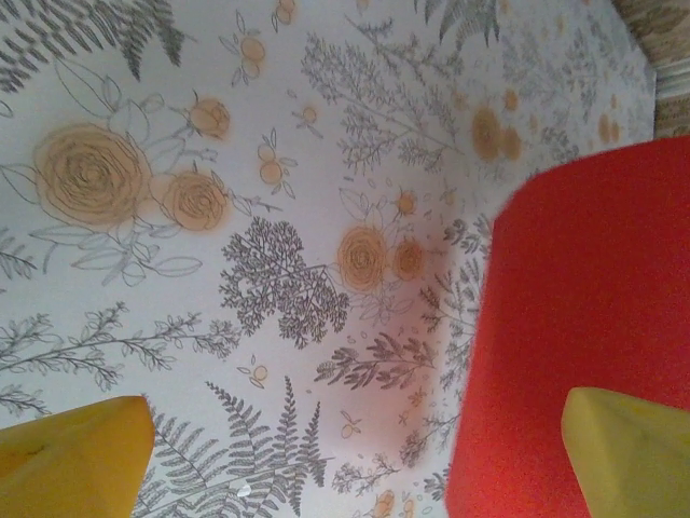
how far the paper near 582,324 from pixel 212,42 -> 20.6 centimeters
Identify whichever of the paper near 582,324 and pixel 252,324 lies farther from the camera. -> pixel 252,324
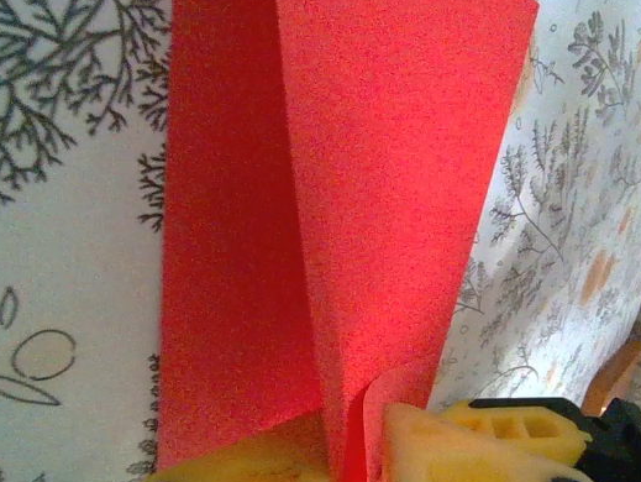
how far the sheet near 374,141 from pixel 434,267 -> 4.8 centimeters
Identify whichever of pixel 551,0 and the sheet near 374,141 lies farther from the camera. -> pixel 551,0
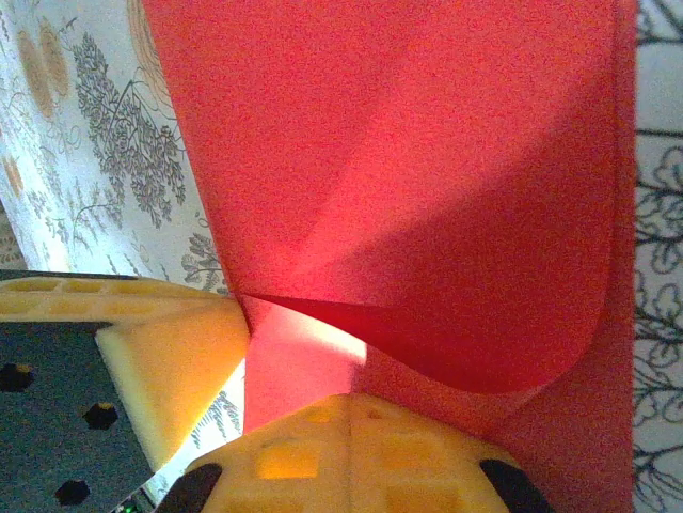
how far pixel 70,313 from the paper near 406,160 -> 8.1 centimeters
Identify whichever of pixel 280,226 and pixel 416,241 lies farther from the camera. -> pixel 280,226
